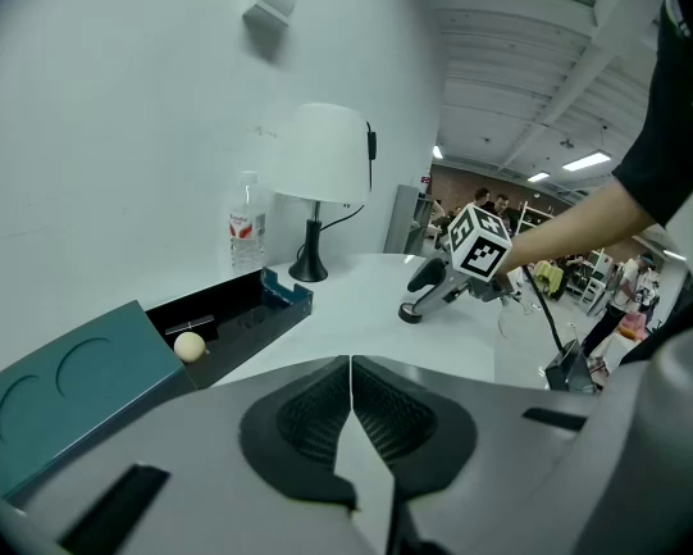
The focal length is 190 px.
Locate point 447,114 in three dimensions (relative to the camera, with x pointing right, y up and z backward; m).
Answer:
(1.684, 2.658, -2.347)

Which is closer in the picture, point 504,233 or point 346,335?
point 504,233

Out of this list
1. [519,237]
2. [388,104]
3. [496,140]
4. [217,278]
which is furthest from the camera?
[496,140]

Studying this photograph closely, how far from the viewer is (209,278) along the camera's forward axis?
351 mm

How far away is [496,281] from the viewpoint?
0.29m

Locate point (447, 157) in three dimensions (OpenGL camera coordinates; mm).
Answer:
(2500, 2928, -3909)

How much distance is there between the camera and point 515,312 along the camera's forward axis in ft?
8.13

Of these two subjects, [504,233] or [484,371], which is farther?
[484,371]

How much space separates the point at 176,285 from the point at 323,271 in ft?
1.04

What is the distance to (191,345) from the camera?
171 millimetres

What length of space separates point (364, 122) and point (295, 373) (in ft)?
1.33

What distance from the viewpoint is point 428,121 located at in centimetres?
118.3

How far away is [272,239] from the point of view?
454mm

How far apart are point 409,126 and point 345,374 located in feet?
4.18

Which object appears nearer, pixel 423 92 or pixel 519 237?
pixel 519 237

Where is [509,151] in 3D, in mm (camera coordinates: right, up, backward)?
(3385, 2538, -2809)

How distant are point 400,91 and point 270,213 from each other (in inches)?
35.14

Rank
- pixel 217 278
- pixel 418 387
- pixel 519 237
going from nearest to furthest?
pixel 418 387, pixel 519 237, pixel 217 278

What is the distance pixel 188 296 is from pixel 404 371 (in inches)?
12.17

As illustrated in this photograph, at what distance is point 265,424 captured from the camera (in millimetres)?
52

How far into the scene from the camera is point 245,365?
8.99 inches

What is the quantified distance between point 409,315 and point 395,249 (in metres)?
0.91

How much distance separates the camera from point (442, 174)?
4107mm
